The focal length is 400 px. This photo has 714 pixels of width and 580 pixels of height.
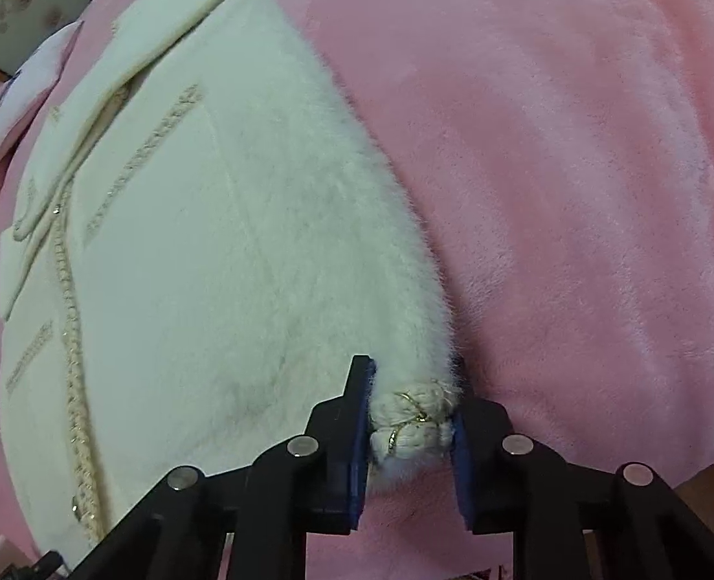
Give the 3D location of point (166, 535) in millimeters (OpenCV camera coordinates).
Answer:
(-35, 44, 56)

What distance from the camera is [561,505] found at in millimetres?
57

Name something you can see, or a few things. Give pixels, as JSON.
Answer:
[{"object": "pink plush blanket", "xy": [615, 121]}, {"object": "cream coat", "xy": [208, 243]}]

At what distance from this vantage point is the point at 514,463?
71 mm

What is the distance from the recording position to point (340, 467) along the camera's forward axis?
0.254 ft

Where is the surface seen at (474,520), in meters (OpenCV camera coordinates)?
(0.022, 0.046, 0.067)

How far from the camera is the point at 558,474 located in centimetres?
6.5

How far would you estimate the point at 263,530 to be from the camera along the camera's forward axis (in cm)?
5.8

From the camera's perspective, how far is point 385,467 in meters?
0.095

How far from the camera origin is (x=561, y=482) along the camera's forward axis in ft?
0.206

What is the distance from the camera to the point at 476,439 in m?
0.083
